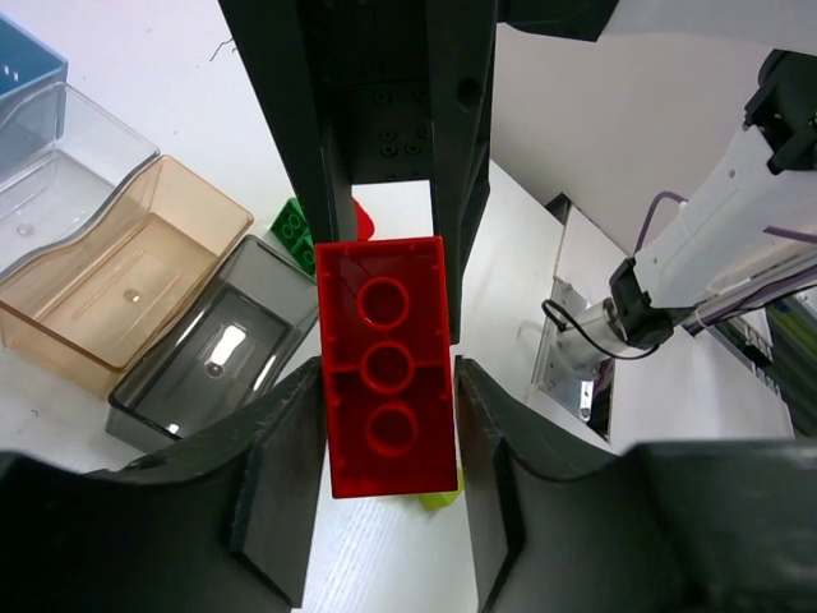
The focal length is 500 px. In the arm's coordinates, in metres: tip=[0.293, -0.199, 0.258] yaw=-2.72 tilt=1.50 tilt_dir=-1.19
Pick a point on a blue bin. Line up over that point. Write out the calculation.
Blue bin: at (32, 67)
Going straight down, the gripper lands at: (390, 369)
Gap right in the image ≈ -0.199 m
Gap up in the image ≈ 0.277 m
Image right, in the arm's axes = (cos(yaw), sin(yaw)) = (cos(-2.72), sin(-2.72)) = (-0.912, -0.409)
Image up, in the arm's axes = (-sin(yaw), cos(yaw)) = (0.409, -0.912)
Move = gap right × image right + gap up × image up = -0.199 × (-0.912, -0.409) + 0.277 × (0.409, -0.912) = (0.295, -0.171) m
New position = tip + move = (0.293, -0.199) + (0.295, -0.171) = (0.588, -0.370) m
Length of the move = √(0.295² + (-0.171)²) = 0.341 m
Lined up already (within 0.02 m)? 0.341 ≥ 0.02, so no
